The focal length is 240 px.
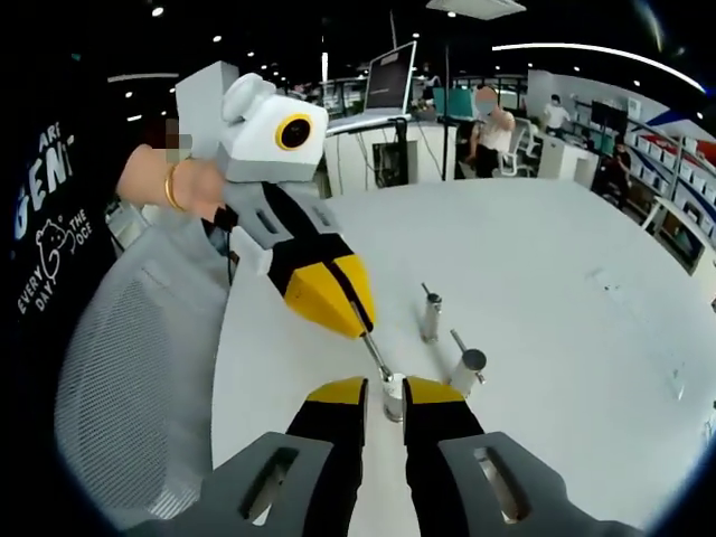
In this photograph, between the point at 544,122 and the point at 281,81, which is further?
the point at 281,81

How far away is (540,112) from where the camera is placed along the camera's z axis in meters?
3.117

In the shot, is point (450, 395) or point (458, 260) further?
point (458, 260)

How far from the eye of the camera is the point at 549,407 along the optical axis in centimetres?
15.5

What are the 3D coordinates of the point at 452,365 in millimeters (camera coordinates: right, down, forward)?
(80, 93, 215)

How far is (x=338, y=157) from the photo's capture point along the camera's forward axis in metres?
1.757

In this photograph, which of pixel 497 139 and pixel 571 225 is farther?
pixel 497 139

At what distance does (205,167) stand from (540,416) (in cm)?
37.4

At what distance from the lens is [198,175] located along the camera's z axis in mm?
147

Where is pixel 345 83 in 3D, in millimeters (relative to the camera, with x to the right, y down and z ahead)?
(-561, -3891, 3698)

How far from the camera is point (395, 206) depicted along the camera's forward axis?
48.8cm

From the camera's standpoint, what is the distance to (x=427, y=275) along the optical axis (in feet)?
1.043

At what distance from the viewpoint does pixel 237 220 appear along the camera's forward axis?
123 millimetres

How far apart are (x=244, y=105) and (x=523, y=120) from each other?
11.842ft

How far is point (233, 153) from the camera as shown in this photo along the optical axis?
11.5cm

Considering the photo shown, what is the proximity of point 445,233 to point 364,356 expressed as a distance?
262 mm

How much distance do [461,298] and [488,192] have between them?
39.3 centimetres

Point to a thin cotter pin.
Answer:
(375, 350)
